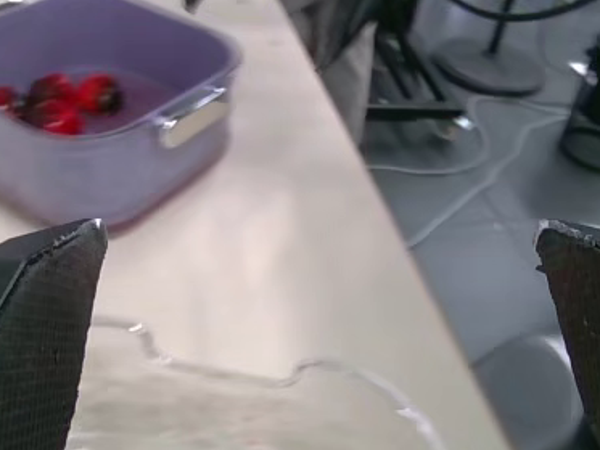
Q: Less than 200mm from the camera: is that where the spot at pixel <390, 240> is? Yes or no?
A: No.
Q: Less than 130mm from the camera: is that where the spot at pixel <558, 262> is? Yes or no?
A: Yes.
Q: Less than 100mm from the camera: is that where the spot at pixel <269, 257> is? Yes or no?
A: No.
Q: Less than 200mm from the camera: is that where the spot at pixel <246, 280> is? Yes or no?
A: No.
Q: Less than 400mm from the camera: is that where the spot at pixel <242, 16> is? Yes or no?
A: No.
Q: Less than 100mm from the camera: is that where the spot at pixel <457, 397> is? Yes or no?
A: No.
